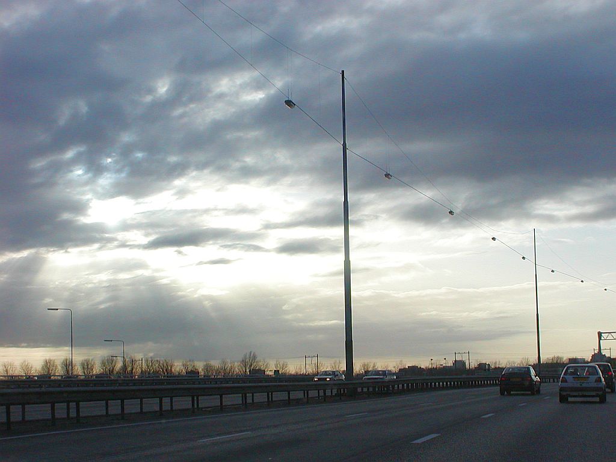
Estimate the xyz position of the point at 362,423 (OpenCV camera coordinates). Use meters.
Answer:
(1.44, 5.09, 19.38)

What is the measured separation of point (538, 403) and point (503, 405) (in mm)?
2267

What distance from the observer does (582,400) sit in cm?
3247

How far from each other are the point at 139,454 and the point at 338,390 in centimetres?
2932

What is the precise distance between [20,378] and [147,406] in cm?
4340

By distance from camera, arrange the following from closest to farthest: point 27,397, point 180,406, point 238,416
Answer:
point 27,397
point 238,416
point 180,406

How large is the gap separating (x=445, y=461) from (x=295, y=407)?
61.0 feet

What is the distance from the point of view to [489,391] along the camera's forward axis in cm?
4797

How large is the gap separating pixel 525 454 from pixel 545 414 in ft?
37.3

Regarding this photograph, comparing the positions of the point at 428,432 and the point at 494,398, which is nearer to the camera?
the point at 428,432

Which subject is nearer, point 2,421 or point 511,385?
point 2,421

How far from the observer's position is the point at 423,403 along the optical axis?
30.8 meters

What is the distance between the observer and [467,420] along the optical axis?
19.9 m

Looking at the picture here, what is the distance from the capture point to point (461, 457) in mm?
11938

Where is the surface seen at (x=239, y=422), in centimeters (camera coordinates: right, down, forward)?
(-191, 531, 2036)

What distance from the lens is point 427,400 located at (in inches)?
1372

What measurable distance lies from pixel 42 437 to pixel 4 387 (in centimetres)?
4494

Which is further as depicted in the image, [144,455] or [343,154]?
[343,154]

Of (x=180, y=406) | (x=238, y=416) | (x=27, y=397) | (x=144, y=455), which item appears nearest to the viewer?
(x=144, y=455)

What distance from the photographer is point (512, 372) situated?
134 feet

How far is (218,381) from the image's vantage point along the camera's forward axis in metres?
73.2

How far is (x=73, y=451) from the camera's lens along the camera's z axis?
13242 mm

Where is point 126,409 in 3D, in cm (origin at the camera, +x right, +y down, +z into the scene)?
(-814, 798, 3288)
